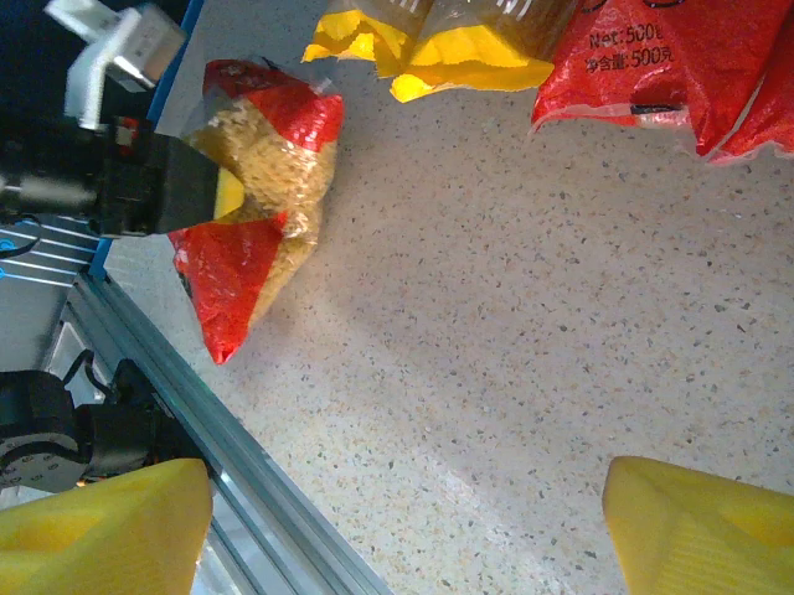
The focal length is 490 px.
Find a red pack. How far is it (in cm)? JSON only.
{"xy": [638, 62], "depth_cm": 16.7}
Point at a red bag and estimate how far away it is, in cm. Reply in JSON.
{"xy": [767, 123], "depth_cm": 14.9}
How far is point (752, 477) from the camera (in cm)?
20.0
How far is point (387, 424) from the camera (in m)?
0.314
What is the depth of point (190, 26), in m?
0.582
